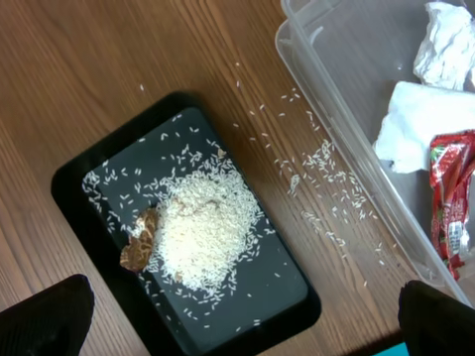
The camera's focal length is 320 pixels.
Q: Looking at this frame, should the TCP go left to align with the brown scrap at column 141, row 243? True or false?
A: True.
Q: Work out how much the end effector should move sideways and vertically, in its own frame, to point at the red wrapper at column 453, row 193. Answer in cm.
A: Right by 19.0 cm, down by 6.9 cm.
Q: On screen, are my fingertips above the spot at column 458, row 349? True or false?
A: True.
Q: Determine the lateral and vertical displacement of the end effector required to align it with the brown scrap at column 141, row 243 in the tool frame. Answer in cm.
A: Left by 11.6 cm, down by 14.3 cm.
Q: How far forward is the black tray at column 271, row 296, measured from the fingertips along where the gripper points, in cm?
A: Approximately 19.5 cm.
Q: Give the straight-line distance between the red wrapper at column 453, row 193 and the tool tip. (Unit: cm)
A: Approximately 27.7 cm.
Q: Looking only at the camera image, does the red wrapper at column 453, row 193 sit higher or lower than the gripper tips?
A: Higher.
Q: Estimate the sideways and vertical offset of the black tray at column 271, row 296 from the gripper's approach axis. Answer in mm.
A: Right by 26 mm, down by 204 mm.
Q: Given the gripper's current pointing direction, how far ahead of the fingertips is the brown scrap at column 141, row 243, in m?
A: Approximately 0.212 m.
